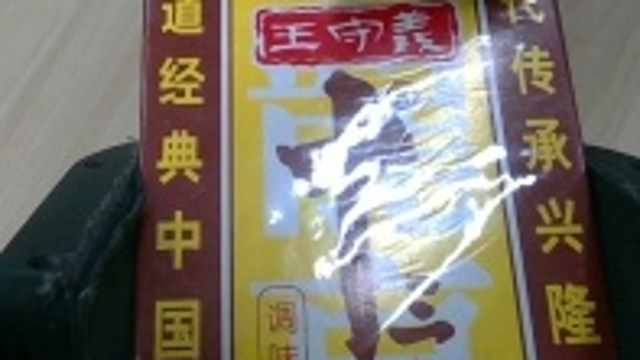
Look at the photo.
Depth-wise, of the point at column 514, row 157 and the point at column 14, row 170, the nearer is the point at column 514, row 157.
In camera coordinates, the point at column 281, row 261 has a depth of 8 cm.
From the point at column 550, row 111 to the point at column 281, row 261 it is 4 cm.
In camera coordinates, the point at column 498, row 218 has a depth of 8 cm.
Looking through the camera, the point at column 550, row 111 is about 8 cm away.
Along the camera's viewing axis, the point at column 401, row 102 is 8 cm out.
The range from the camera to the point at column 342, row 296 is 8 cm.
